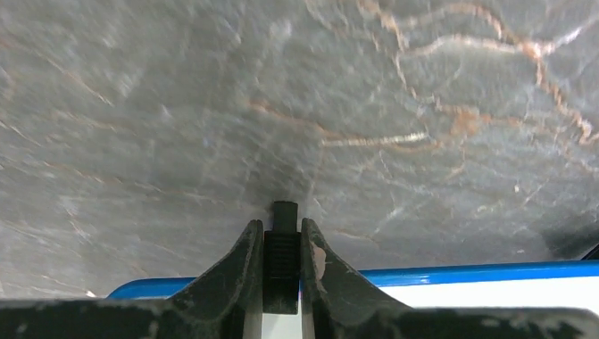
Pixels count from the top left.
[request] Which sits in front relative to the camera, point column 273, row 15 or point column 180, row 230? Use a full sentence.
[reply] For point column 273, row 15 versus point column 180, row 230, closer to the camera is point column 273, row 15.
[request] distance from camera to point column 404, row 56? Report lengths in centimetres. Round it. Use a full sentence.
[reply] The camera is separated from point column 404, row 56 by 10 cm.
[request] what is distance of point column 169, row 20 to the camera
Report lengths in centimetres. Round it. Use a full sentence.
[reply] The camera is separated from point column 169, row 20 by 9 cm.
[request] does point column 237, row 40 sit closer to the lens than point column 449, row 150 does
(Y/N)
[reply] Y
[request] Depth of point column 148, row 288 from the viewer? Report lengths in centimetres. Round it. Use a full sentence.
[reply] From the viewpoint of this photo, point column 148, row 288 is 14 cm away.
[request] I'm wondering how far point column 449, row 150 is from point column 404, row 56. Report lengths in centimetres. Round it. Use a full sentence.
[reply] Point column 404, row 56 and point column 449, row 150 are 4 cm apart.
